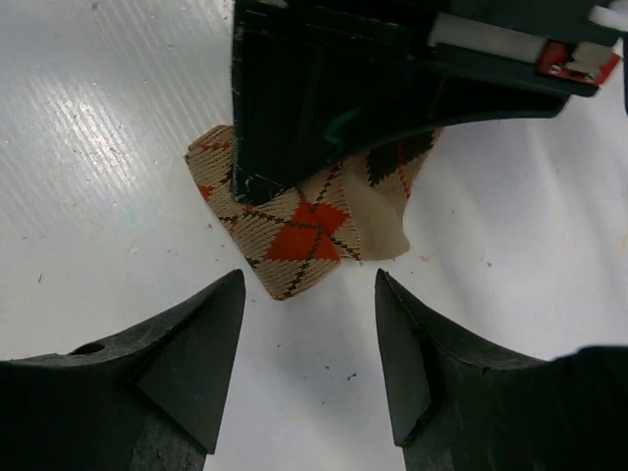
How far away does the argyle sock seen at 306,224 sit from the point where this was shot?
0.183 m
How far away does the spot at 65,179 sit from the point where this was shot?
0.176 m
How far away does the spot at 465,39 sit from the point where this was shot?
0.098 m
How far away does the spot at 515,51 sit from the point where this was shot?
0.098 m
